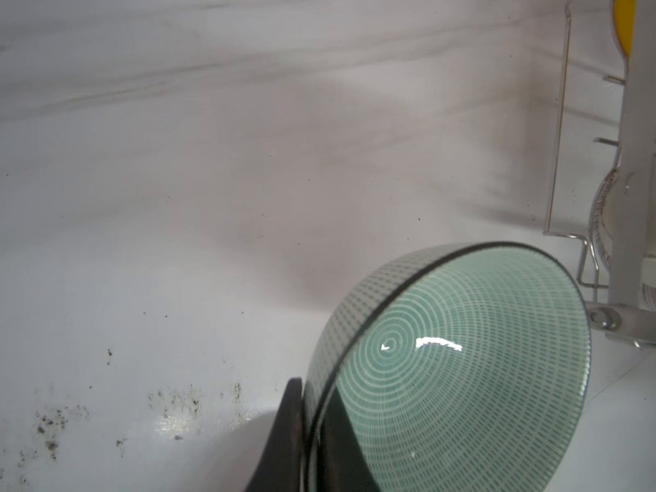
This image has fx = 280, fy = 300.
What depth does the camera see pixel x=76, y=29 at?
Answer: Approximately 0.139 m
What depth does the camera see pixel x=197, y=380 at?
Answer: Approximately 0.165 m
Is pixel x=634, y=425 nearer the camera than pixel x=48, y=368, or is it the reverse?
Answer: Pixel x=48, y=368
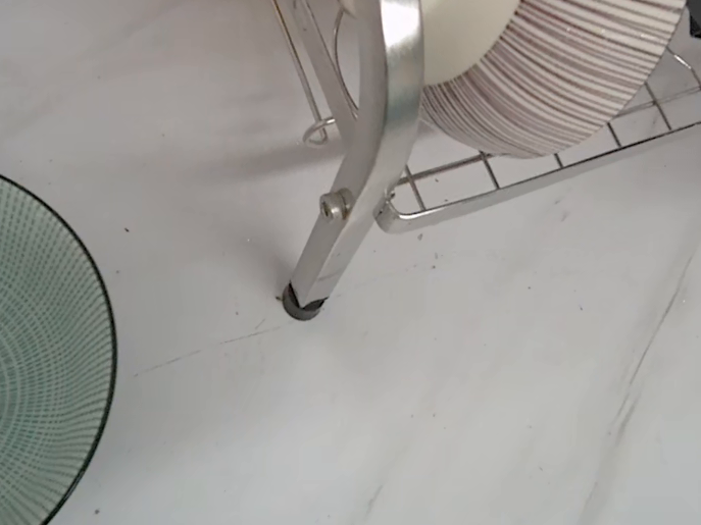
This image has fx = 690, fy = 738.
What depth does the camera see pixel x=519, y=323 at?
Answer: Approximately 0.305 m
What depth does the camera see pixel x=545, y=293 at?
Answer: Approximately 0.314 m
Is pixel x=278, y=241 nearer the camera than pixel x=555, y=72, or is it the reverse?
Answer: Pixel x=555, y=72
